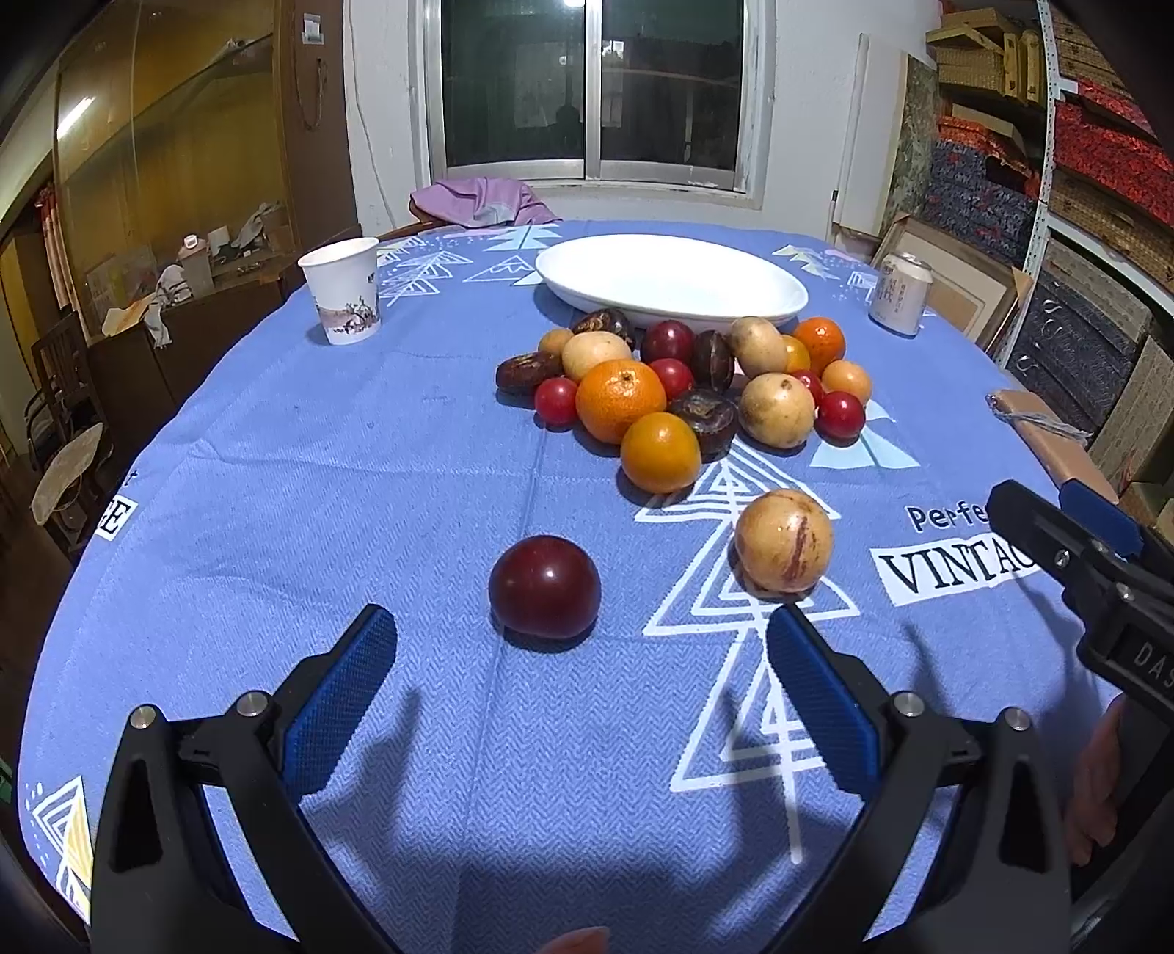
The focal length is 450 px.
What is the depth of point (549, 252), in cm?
40.6
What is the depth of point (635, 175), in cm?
128.5
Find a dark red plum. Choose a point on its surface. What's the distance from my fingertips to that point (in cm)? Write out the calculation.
Where the fingertips would meet: at (579, 601), depth ≈ 13.1 cm
Dark red plum: at (544, 586), depth ≈ 14.3 cm
Forward = object depth - fingertip depth = 14.3 - 13.1 = 1.2 cm
Right of the fingertips ≈ -1.1 cm
Down from the fingertips ≈ -0.2 cm
Distance = √(forward² + right² + down²) = √(1.2² + (-1.1)² + (-0.2)²) = 1.6 cm
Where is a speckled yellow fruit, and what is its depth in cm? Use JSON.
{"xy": [783, 540], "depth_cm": 15.9}
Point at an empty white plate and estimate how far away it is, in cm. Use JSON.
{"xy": [670, 281], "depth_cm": 42.8}
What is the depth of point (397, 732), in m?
0.129
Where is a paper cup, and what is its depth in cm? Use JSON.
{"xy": [340, 290], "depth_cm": 31.1}
